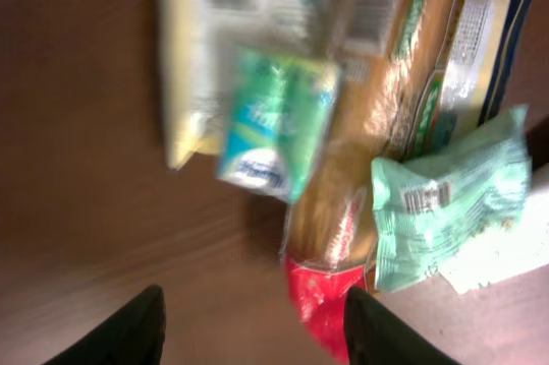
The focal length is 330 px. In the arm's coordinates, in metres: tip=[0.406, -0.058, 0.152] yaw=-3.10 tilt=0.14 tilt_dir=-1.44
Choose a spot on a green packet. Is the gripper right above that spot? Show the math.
Green packet: at (449, 193)
Spot straight below the gripper: (255, 190)
Gap right in the image ≈ 0.101 m
Gap up in the image ≈ 0.006 m
Image right, in the arm's axes = (cos(yaw), sin(yaw)) = (cos(-3.10), sin(-3.10)) = (-0.999, -0.042)
Image up, in the arm's axes = (-sin(yaw), cos(yaw)) = (0.042, -0.999)
Move = gap right · image right + gap up · image up = 0.101 · (-0.999, -0.042) + 0.006 · (0.042, -0.999) = (-0.101, -0.010) m
Target = tip + move = (0.406, -0.058) + (-0.101, -0.010) = (0.305, -0.068) m
Length of the move = √((-0.101)² + (-0.010)²) = 0.101 m
Lined up (within 0.02 m)? 0.101 ≥ 0.02, so no
